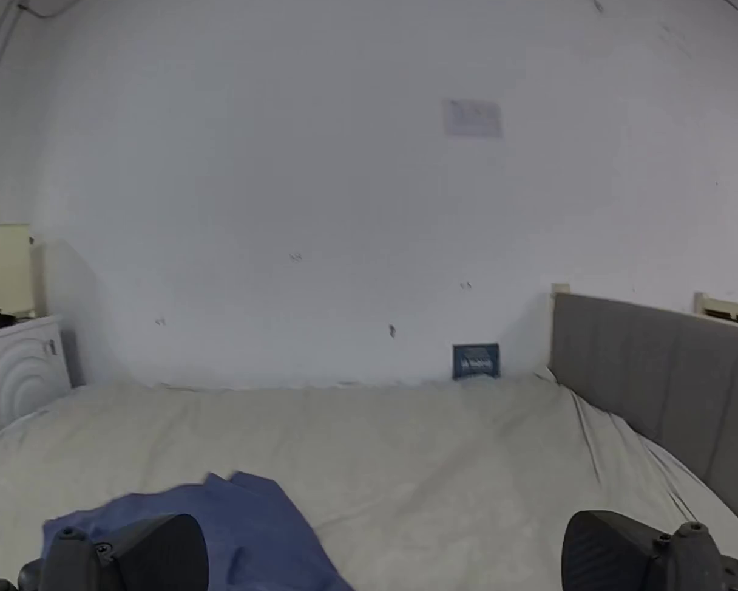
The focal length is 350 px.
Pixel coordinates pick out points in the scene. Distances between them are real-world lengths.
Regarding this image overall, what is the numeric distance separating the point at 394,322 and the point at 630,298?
39.24 inches

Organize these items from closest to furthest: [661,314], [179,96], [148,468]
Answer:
1. [661,314]
2. [148,468]
3. [179,96]

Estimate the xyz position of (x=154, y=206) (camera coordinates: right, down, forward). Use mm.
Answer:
(-907, -407, 1276)

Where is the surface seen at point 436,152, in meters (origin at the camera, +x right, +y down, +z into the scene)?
(0.235, -0.530, 1.189)

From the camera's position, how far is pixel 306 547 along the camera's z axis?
38.5cm

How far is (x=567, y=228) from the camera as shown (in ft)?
3.835

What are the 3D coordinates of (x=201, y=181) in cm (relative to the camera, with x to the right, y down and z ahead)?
(-67.0, -47.6, 125.4)

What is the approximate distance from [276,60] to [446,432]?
4.871 feet

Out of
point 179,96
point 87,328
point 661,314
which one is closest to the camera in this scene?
point 661,314

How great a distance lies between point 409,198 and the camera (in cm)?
120.7

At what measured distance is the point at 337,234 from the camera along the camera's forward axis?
1.232 m

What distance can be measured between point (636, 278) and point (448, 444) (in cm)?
113.3

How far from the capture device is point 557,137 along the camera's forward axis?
1.148m

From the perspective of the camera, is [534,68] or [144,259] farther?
[144,259]

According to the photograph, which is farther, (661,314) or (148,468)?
(148,468)

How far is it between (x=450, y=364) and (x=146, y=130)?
165.4cm

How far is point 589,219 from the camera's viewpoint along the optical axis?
115.9 centimetres

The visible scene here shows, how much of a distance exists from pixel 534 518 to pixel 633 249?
4.093 feet

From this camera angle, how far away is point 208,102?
4.036ft

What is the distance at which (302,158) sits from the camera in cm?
122.3

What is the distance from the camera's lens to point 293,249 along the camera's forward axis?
1.246m

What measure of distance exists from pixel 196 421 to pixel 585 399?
1102 mm
